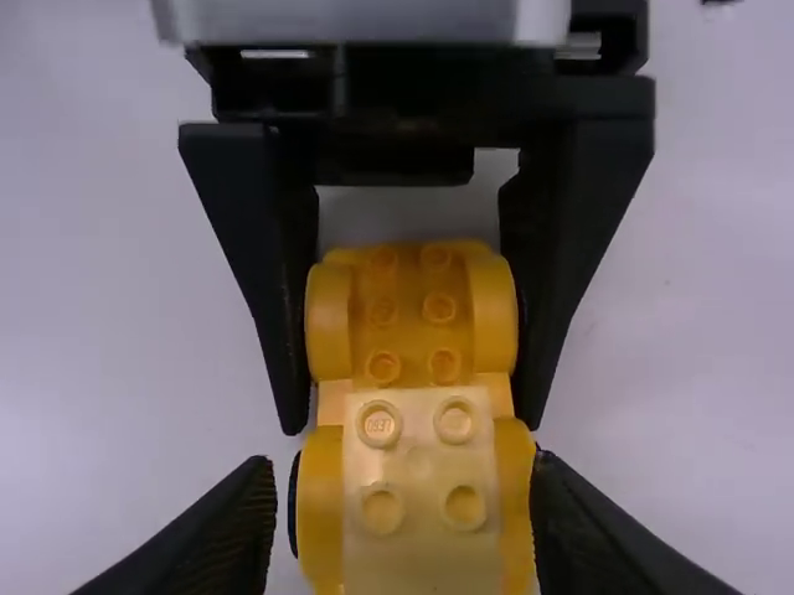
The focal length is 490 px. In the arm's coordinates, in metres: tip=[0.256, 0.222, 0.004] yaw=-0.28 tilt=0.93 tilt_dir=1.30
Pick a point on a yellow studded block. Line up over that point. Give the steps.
Yellow studded block: pixel (414, 474)
Where the gripper would land: (402, 488)
Offset right in the picture ~ 0.002 m
Offset up in the picture ~ 0.003 m
Picture right, in the arm's axes = (cos(yaw), sin(yaw)) = (cos(-0.28), sin(-0.28)) = (0.961, -0.276)
Picture up, in the arm's axes = (-sin(yaw), cos(yaw)) = (0.276, 0.961)
Move = offset right * picture right + offset up * picture up = 0.002 * (0.961, -0.276) + 0.003 * (0.276, 0.961) = (0.003, 0.002) m
Target = tip + move = (0.256, 0.222) + (0.003, 0.002) = (0.259, 0.224) m
Distance to move = sqrt(0.003**2 + 0.002**2) = 0.004 m
Lined up to begin with (within 0.02 m)? 0.004 < 0.02, so yes
